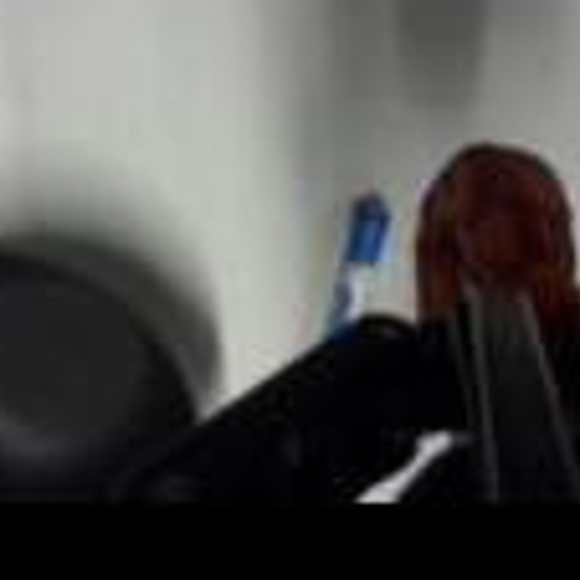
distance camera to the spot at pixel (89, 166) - 12 inches
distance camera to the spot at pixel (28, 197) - 13 inches
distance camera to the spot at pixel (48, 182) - 13 inches
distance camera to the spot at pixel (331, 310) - 13 inches
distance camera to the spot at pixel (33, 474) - 15 inches
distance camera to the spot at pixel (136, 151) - 12 inches
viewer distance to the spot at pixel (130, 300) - 11 inches
